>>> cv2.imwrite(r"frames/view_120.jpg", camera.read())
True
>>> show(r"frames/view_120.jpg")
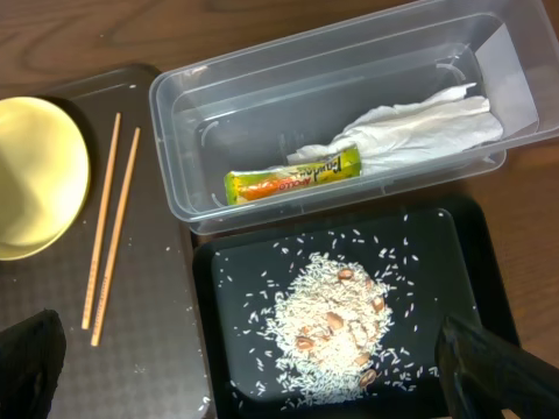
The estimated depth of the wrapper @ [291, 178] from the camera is 368 millimetres.
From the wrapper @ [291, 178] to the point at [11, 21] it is 412 millimetres.
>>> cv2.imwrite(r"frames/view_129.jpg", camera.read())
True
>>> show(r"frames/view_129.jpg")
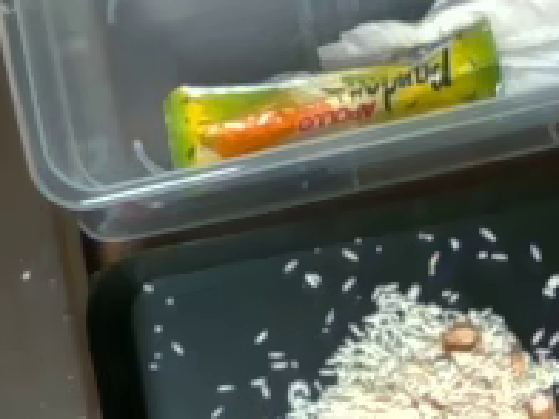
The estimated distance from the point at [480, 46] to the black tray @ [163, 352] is 178 millimetres.
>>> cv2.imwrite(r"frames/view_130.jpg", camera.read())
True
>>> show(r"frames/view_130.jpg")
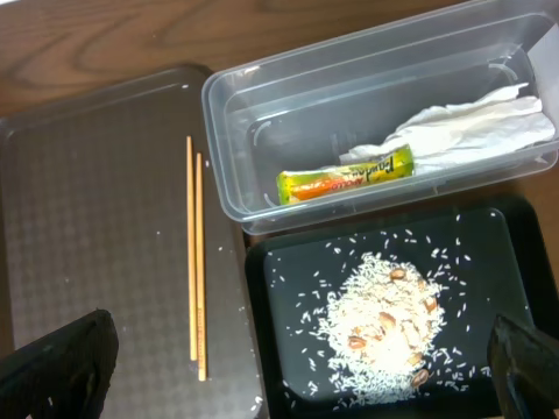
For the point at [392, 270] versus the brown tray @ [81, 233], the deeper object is the brown tray @ [81, 233].
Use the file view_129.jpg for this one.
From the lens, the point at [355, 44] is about 375 millimetres away.
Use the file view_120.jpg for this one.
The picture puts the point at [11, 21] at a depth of 441 millimetres.
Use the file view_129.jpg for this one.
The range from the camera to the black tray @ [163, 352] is 390 millimetres.
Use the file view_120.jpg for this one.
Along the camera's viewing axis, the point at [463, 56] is 389 millimetres out.
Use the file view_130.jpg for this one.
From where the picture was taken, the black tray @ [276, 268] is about 393 millimetres away.
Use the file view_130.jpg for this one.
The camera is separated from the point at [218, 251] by 407 millimetres.
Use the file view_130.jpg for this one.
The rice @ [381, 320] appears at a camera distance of 365 millimetres.
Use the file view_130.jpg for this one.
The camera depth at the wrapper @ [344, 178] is 363 millimetres.
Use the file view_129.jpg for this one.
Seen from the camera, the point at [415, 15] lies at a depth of 396 millimetres.
